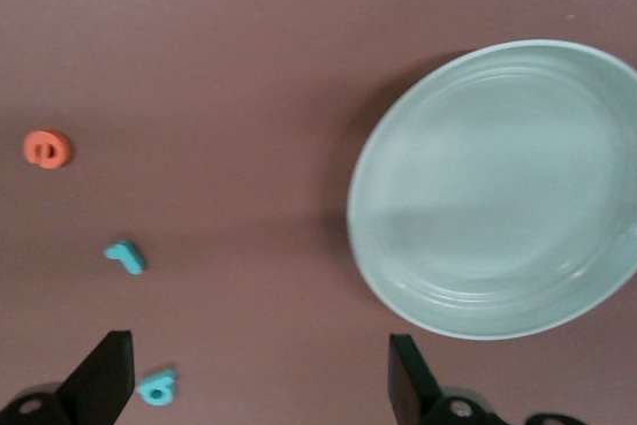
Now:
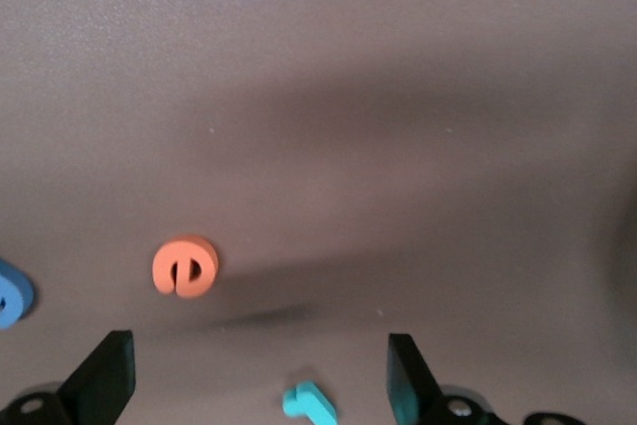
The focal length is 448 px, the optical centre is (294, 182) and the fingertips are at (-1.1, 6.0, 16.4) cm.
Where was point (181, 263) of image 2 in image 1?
[42, 146]
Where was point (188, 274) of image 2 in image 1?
[46, 153]
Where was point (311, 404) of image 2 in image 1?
[125, 253]
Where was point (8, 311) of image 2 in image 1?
out of view
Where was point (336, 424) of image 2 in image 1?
[141, 270]
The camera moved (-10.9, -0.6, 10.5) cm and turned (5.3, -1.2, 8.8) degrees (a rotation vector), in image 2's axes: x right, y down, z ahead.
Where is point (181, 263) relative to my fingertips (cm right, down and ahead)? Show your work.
Same point in image 1: (42, 146)
Lens distortion: small
Corrected for the turn = (42, 146) rotated by (-5.3, 1.2, -8.8) degrees = (55, 225)
Shift in x = 55 − 181 = -126 px
Pixels from centre = 55 − 294 = -239 px
Depth = (focal length × move right − pixels from centre × move ahead) / shift = (448 × (-10.9) − (-239) × 10.5) / (-126) = (-4883.2 − (-2509.5)) / (-126) = -2373.7 / (-126) = 18.8 cm
Right of the camera = (x − centre x) × depth / focal length = (181 − 294) × 18.8 / 448 = -4.7 cm
Down from the camera = (y − centre y) × depth / focal length = (263 − 182) × 18.8 / 448 = 3.4 cm
From the fingertips = (right, down, depth) − fingertips = (-4.7, 3.4, 18.8) − (-1.1, 6.0, 16.4) = (-3.6, -2.6, 2.4) cm
If I closed now, would that point be between the fingertips? no
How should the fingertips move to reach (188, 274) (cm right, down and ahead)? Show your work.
Same point in image 1: (46, 153)
Lens distortion: small
Corrected for the turn = (46, 153) rotated by (-5.3, 1.2, -8.8) degrees = (59, 232)
Shift in x = 59 − 188 = -129 px
Pixels from centre = 59 − 294 = -235 px
Depth = (focal length × move right − pixels from centre × move ahead) / shift = (448 × (-10.9) − (-235) × 10.5) / (-129) = (-4883.2 − (-2467.5)) / (-129) = -2415.7 / (-129) = 18.7 cm
Right of the camera = (x − centre x) × depth / focal length = (188 − 294) × 18.7 / 448 = -4.4 cm
Down from the camera = (y − centre y) × depth / focal length = (274 − 182) × 18.7 / 448 = 3.8 cm
From the fingertips = (right, down, depth) − fingertips = (-4.4, 3.8, 18.7) − (-1.1, 6.0, 16.4) = (-3.3, -2.2, 2.3) cm
If I closed now, would that point be between the fingertips? no
